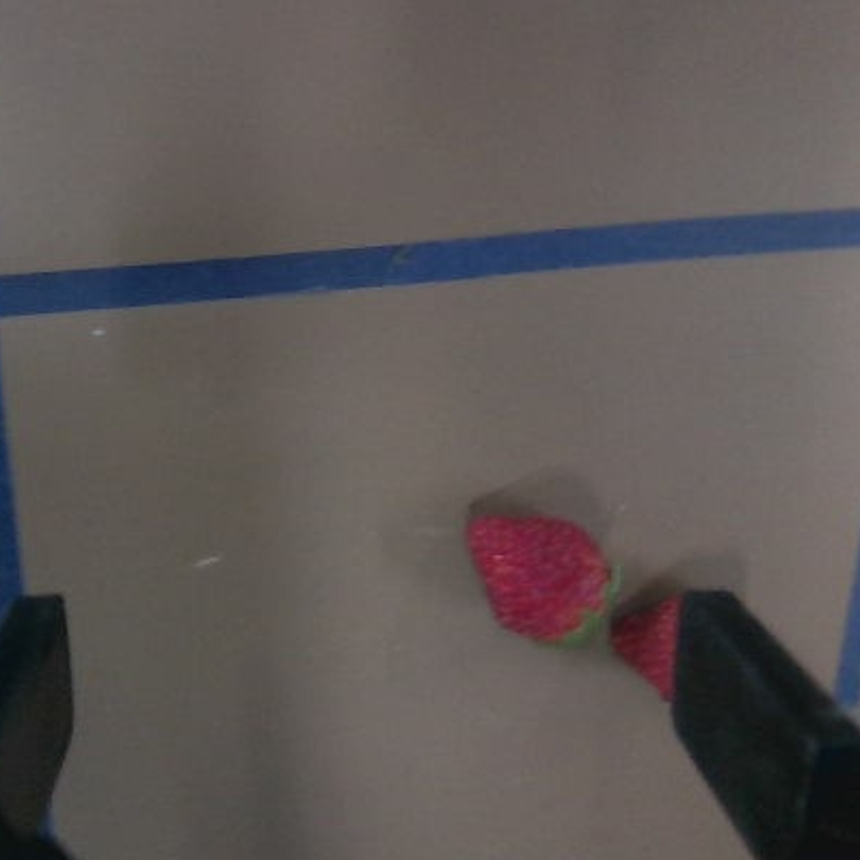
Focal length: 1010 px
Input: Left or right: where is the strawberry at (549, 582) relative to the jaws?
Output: right
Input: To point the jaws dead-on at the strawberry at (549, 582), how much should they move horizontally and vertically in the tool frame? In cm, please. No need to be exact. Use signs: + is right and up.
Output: 5, -3
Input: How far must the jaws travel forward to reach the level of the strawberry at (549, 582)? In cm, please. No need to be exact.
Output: 8
